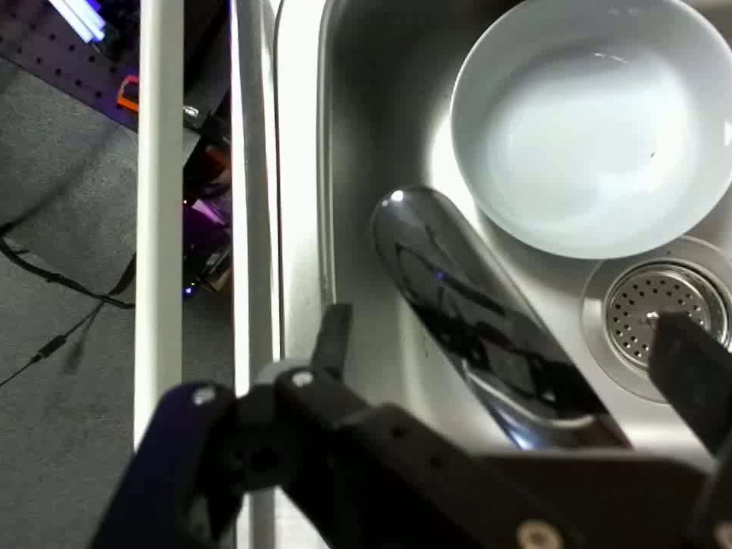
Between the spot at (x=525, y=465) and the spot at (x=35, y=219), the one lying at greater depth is the spot at (x=35, y=219).
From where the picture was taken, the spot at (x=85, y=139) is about 0.529 meters away.
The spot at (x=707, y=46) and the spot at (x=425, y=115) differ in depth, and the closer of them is the spot at (x=707, y=46).
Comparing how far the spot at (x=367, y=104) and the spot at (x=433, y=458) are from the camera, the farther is the spot at (x=367, y=104).
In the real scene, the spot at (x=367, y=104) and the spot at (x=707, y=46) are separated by 0.214 meters, point to point.
